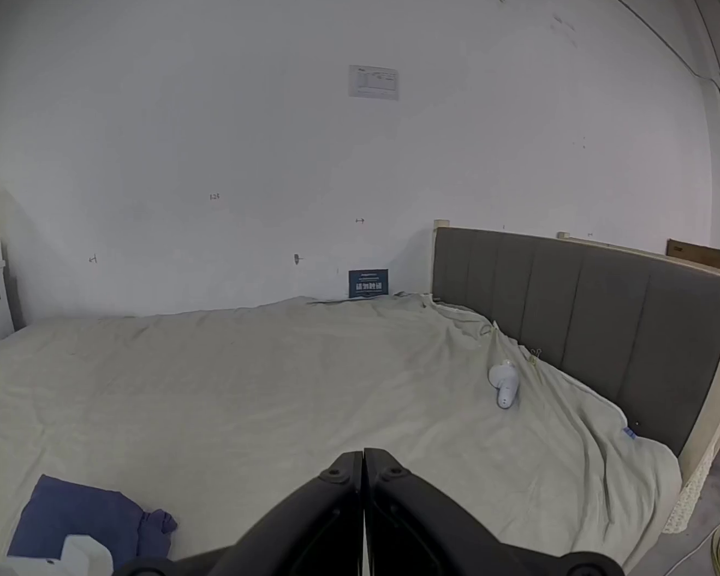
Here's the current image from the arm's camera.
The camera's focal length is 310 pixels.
Looking through the camera, the point at <466, 84> is about 1.25 m away.
Out of the point at <299, 225> and the point at <108, 402>, the one further from the camera is the point at <299, 225>.
From the lens, the point at <238, 138> is about 1.13 m away.
The vector from the point at <262, 245> to the point at <466, 84> has a length of 1.21 m.
